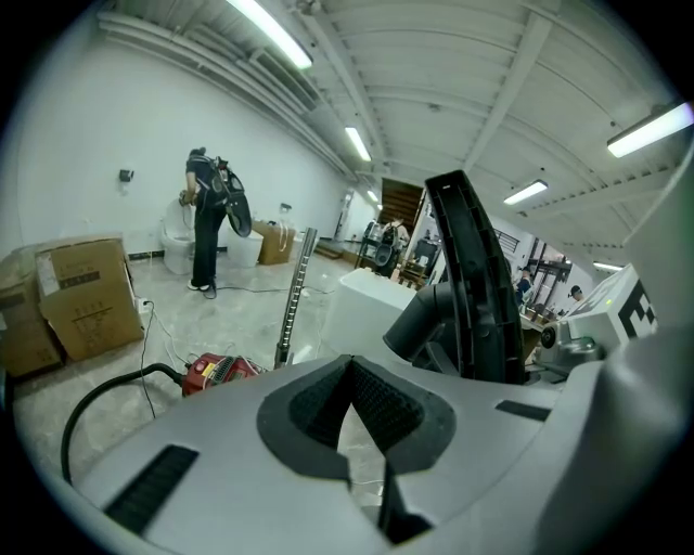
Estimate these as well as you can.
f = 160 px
Which is further off, the surface at [223, 142] or the surface at [396, 315]?
1. the surface at [396, 315] 2. the surface at [223, 142]
2.
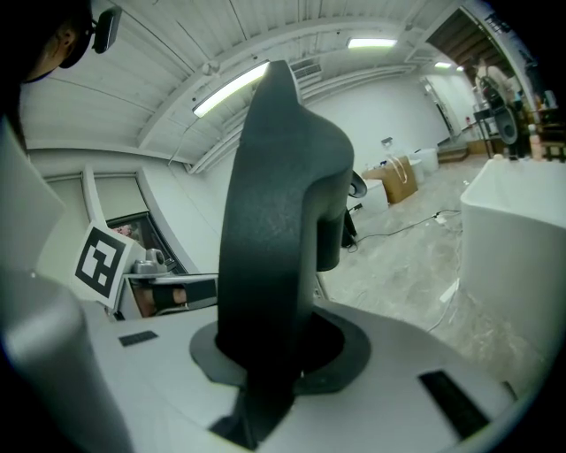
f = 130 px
Which is further off, the surface at [171, 211] or the surface at [402, 225]?
1. the surface at [402, 225] 2. the surface at [171, 211]
2.
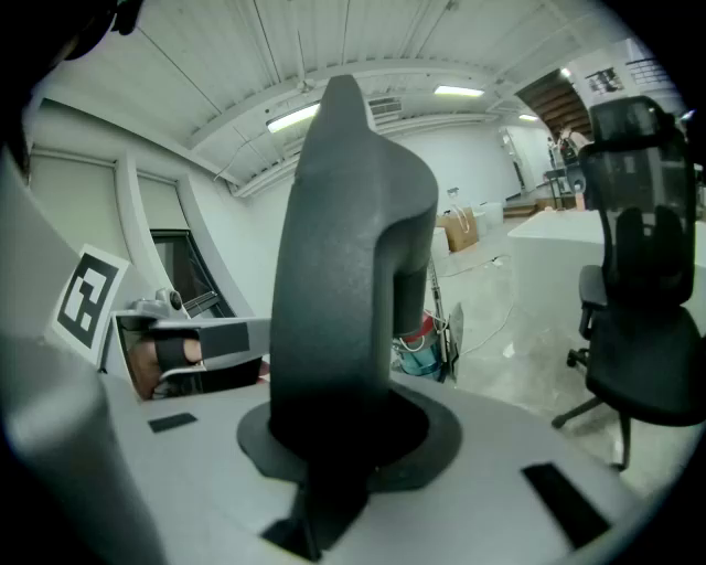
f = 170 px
Which is further off, the surface at [474, 204] or the surface at [212, 356]?
1. the surface at [474, 204] 2. the surface at [212, 356]
1.
